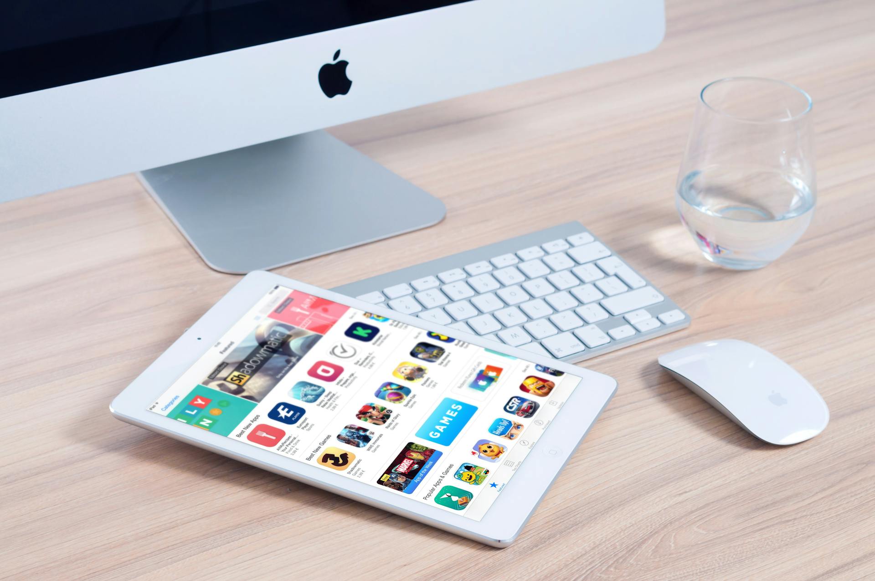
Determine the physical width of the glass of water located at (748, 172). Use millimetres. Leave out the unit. 77
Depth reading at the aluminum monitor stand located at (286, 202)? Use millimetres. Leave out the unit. 792
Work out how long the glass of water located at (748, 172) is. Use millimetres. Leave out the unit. 111
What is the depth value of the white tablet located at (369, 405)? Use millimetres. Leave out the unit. 625
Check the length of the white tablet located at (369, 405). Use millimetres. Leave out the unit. 215
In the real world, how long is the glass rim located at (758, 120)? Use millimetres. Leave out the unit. 65
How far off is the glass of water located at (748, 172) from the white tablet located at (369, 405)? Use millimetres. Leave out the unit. 273
